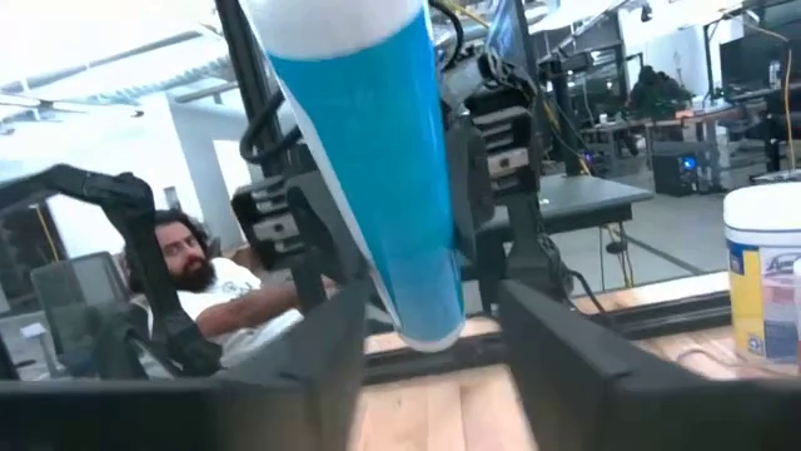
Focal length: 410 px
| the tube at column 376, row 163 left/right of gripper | Left. |
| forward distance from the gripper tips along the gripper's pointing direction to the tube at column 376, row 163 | 39 mm. |
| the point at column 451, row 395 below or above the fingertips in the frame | Below. |
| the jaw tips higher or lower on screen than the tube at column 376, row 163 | Lower. |
